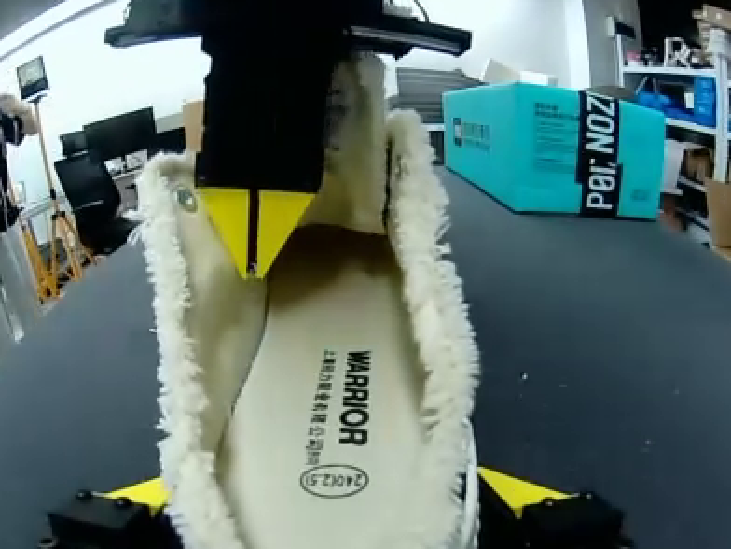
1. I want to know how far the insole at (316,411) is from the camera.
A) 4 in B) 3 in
A
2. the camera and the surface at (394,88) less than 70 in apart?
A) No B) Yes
A
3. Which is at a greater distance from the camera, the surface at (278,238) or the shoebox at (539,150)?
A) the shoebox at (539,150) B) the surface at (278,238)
A
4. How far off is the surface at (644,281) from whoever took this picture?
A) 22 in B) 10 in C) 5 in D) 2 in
B
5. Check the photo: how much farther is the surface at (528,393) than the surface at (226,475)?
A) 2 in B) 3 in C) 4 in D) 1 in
B
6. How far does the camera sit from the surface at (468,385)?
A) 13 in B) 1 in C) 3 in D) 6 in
C
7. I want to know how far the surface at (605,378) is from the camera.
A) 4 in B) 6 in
B
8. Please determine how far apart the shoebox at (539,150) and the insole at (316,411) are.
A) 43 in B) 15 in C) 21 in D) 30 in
B
